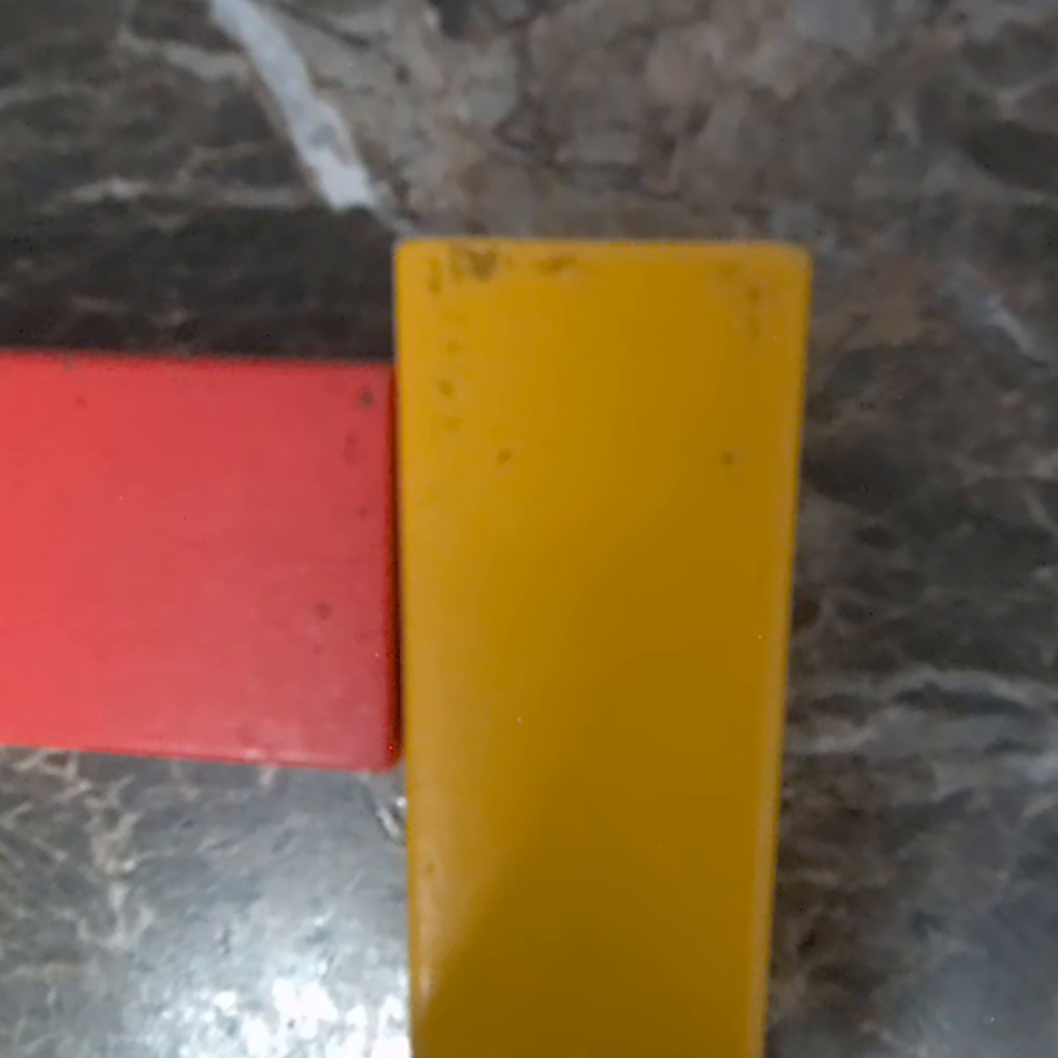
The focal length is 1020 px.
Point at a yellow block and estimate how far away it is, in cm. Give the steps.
Pixel: (601, 370)
Endpoints: (409, 803), (774, 808)
Span in pixels = √((774 − 409)² + (808 − 803)²) = 365 px
True span ≈ 2.8 cm
Distance = focal length × true span ÷ span in pixels = 1020 × 2.8 ÷ 365 = 7.8 cm
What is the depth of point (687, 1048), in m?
0.082
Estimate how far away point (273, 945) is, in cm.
10.1
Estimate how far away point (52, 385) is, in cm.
7.7
